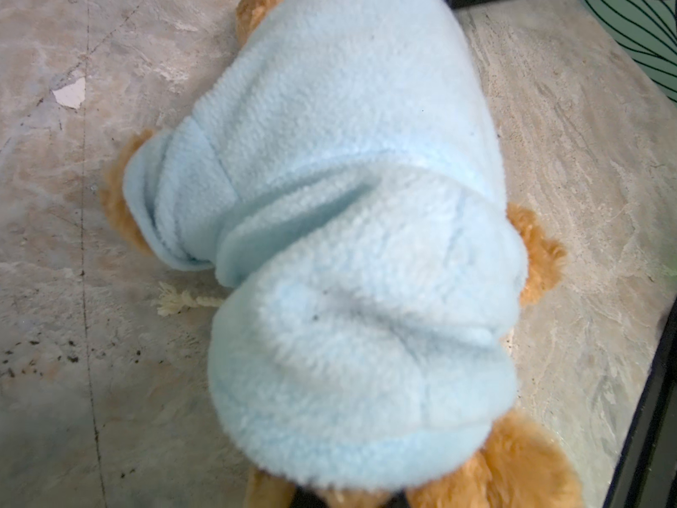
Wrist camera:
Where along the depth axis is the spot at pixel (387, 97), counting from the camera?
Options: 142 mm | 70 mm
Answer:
70 mm
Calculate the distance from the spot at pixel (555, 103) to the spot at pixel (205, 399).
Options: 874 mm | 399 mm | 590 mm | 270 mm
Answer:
399 mm
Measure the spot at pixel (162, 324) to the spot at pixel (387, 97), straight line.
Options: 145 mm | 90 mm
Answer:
145 mm
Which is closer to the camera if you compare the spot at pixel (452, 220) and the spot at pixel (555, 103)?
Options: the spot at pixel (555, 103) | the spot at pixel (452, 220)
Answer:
the spot at pixel (452, 220)
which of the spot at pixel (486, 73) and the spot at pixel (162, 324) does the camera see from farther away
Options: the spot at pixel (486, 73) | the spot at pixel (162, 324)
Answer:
the spot at pixel (486, 73)
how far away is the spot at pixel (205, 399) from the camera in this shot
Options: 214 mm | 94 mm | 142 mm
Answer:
142 mm
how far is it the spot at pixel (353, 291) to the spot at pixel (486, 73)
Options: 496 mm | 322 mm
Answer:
322 mm
